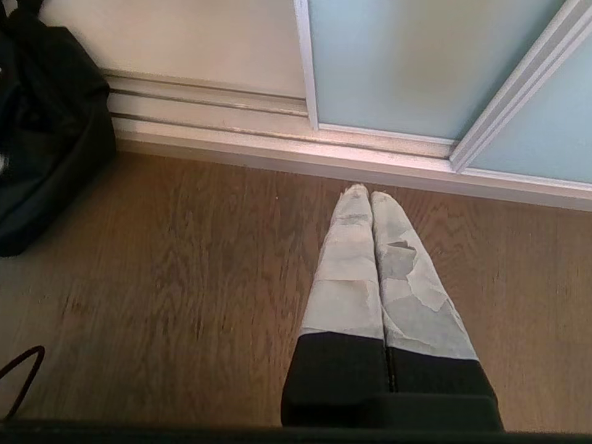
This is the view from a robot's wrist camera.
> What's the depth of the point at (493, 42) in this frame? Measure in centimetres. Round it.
36 cm
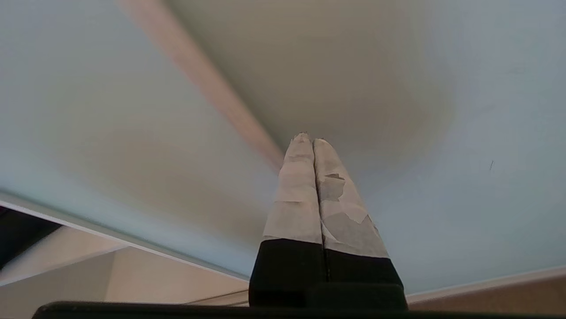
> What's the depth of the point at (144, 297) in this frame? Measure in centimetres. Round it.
91 cm
